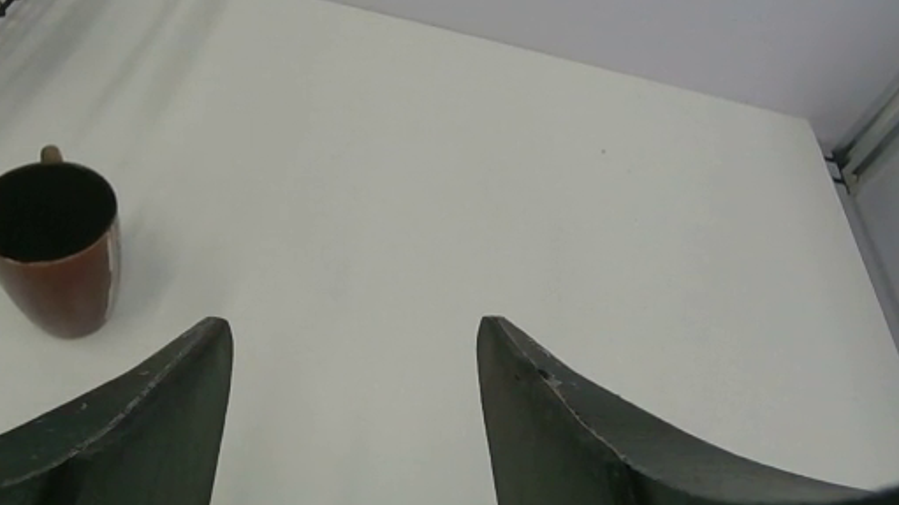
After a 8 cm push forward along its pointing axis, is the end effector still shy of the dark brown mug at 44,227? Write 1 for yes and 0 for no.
1
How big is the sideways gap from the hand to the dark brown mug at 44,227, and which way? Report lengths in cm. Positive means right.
-17.0
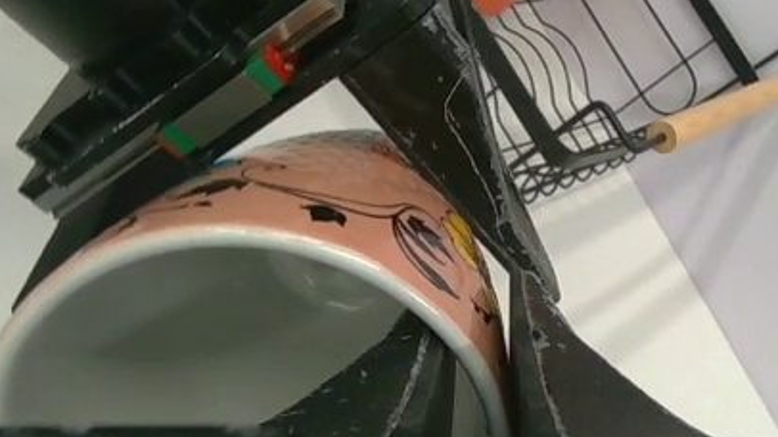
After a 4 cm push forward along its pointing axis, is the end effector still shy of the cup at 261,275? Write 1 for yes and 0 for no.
0
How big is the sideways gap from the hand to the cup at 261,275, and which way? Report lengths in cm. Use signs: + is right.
-5.4
